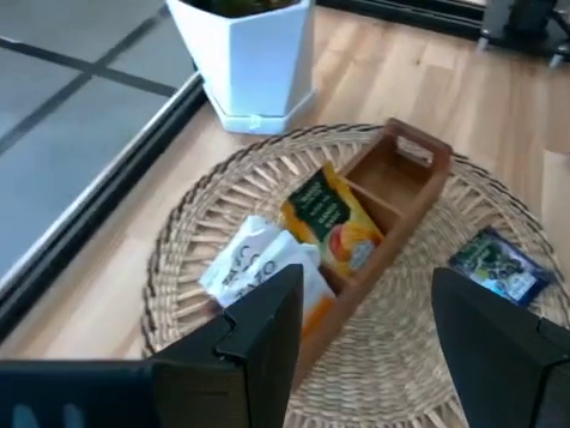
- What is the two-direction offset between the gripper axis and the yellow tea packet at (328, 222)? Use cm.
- The gripper should go 2.1 centimeters left and 5.6 centimeters down.
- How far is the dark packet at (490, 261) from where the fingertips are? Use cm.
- Looks like 27.5 centimeters.
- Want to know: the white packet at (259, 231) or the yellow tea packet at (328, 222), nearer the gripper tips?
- Nearer: the white packet
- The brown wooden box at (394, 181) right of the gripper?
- Yep.
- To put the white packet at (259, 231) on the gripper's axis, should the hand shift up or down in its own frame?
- In gripper coordinates, the vertical direction toward the white packet at (259, 231) is down.
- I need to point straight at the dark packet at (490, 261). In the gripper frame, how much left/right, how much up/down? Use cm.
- In gripper coordinates, pointing the fingers straight at the dark packet at (490, 261) calls for a shift of 12.6 centimeters right and 10.2 centimeters down.
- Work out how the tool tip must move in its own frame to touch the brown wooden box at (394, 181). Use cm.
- Measured from the fingertips in the gripper frame, the brown wooden box at (394, 181) lies 4.5 centimeters right, 4.7 centimeters down and 29.8 centimeters forward.
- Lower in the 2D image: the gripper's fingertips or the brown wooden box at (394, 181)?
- In the 2D image, the gripper's fingertips appear lower than the brown wooden box at (394, 181).
